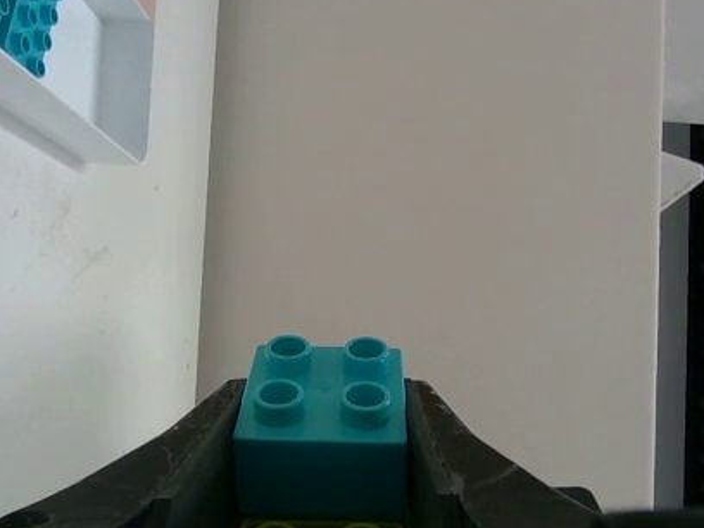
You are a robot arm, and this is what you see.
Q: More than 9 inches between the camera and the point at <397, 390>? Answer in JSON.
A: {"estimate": false}
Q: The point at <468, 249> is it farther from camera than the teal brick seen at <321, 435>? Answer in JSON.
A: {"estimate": true}
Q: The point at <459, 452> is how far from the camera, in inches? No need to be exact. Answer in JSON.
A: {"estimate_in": 4}
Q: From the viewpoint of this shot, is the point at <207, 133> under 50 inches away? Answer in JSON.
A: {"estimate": true}
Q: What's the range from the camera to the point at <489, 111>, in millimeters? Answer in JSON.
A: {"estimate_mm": 838}
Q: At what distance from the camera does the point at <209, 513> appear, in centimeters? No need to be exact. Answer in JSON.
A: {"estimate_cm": 10}
